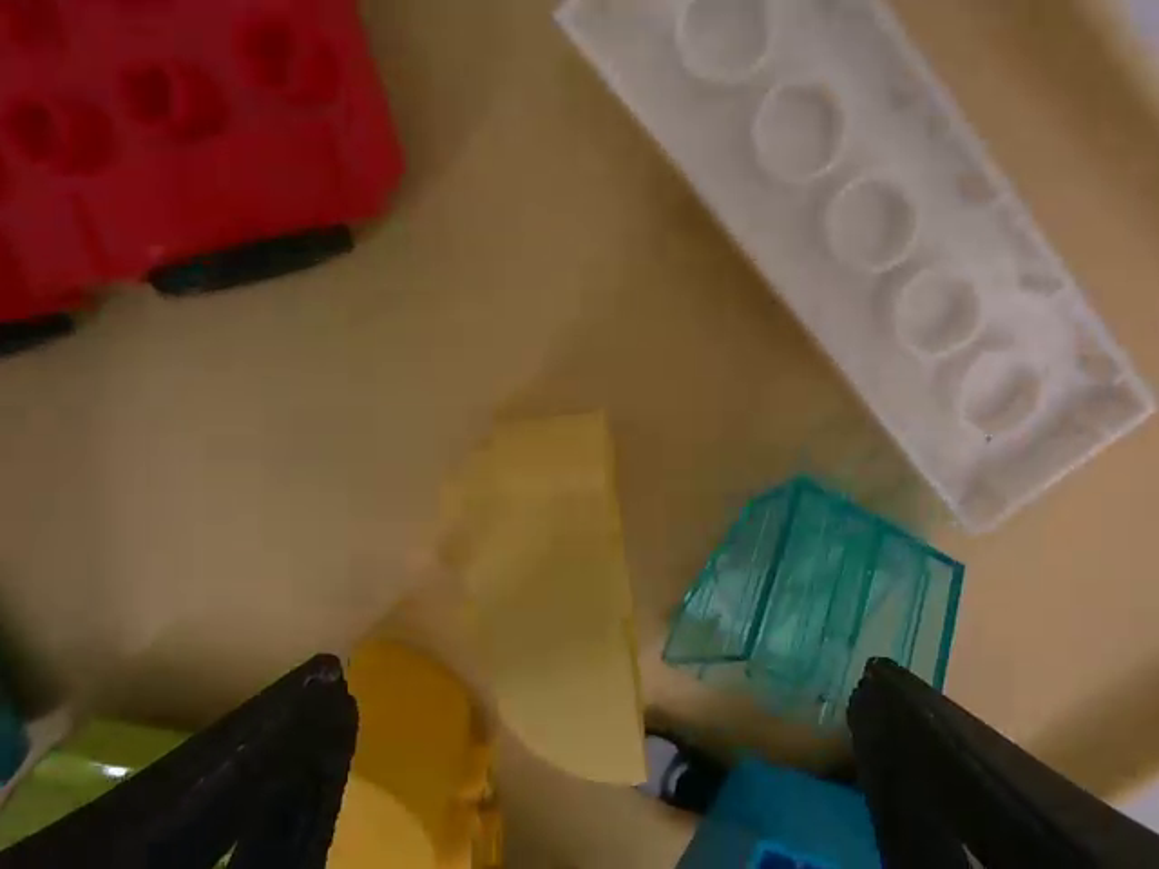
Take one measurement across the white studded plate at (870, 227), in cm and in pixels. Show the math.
Physical size ≈ 3.3 cm
Edge pixels: (767, 280), (964, 121)
Apparent size = √((964 - 767)² + (280 - 121)²) = 253 px
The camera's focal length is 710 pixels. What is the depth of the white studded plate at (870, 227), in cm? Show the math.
Depth = focal length × physical size / apparent size = 710 × 3.3 / 253 = 9.3 cm
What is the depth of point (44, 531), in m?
0.130
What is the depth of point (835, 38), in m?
0.093
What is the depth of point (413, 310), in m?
0.115
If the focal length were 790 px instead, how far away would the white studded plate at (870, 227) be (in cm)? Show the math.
Depth = focal length × physical size / apparent size = 790 × 3.3 / 253 = 10.3 cm
